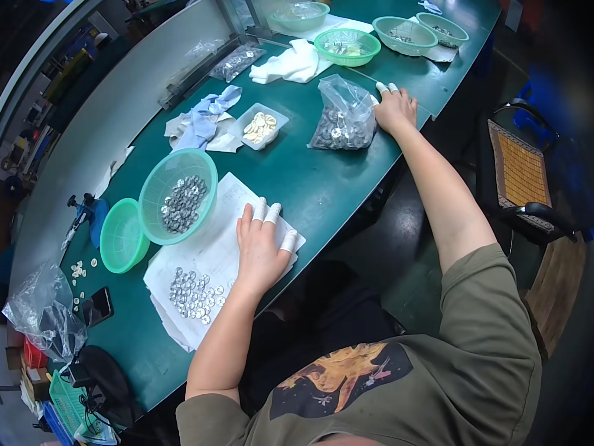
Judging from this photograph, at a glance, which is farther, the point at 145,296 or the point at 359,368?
the point at 145,296

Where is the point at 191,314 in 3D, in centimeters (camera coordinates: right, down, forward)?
(-19.1, 16.9, 36.7)

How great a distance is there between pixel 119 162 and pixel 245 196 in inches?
18.20

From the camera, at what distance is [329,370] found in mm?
292

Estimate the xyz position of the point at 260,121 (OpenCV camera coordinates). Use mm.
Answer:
(-71, -207, 432)

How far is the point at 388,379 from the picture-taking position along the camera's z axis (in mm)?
204

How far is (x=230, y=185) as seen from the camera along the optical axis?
42.2 centimetres

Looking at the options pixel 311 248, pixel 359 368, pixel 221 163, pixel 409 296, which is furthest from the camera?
pixel 409 296

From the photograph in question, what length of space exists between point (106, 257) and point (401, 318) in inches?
46.05

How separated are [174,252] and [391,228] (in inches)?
39.46

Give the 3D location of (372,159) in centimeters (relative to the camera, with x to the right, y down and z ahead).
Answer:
(14.2, -11.8, 39.9)

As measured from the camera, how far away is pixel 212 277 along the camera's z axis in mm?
380

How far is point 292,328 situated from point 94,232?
0.651 metres

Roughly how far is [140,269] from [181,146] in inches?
11.84

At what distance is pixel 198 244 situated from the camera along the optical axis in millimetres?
401

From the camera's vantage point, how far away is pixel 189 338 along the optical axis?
1.162 feet

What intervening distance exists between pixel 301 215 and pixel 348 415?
1.016 ft

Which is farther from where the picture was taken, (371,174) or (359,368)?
(371,174)

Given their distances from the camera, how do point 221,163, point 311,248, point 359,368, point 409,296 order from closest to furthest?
point 359,368, point 311,248, point 221,163, point 409,296

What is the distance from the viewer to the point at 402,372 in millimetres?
202

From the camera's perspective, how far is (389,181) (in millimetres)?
884

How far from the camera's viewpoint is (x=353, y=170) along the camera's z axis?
39.7 centimetres

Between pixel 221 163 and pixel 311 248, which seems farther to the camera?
pixel 221 163
